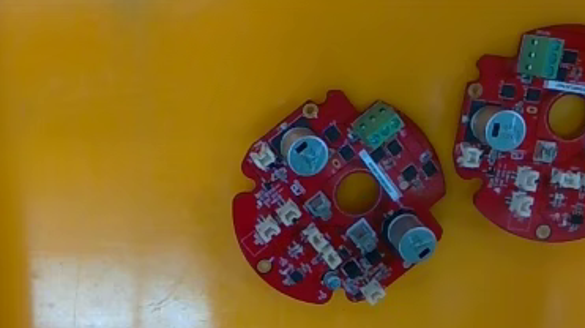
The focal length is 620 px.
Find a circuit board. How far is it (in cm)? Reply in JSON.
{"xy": [292, 226], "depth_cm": 25.7}
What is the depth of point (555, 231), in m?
0.26
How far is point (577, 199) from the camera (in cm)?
25.6
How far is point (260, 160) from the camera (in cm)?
24.7
